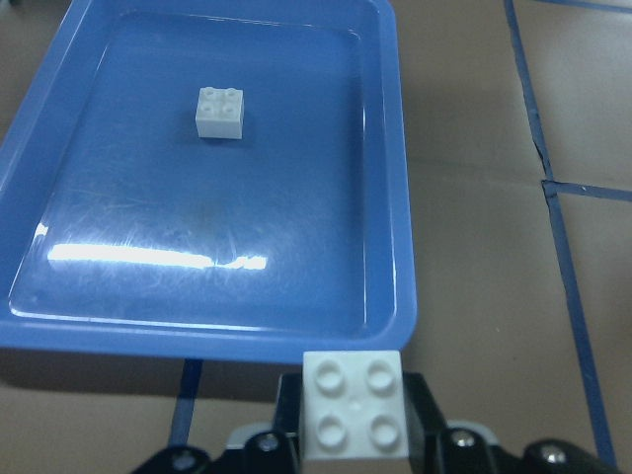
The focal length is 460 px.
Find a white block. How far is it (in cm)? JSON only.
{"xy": [354, 415], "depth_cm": 14.0}
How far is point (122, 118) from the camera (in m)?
0.352
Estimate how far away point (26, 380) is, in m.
0.252
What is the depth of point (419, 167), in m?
0.352
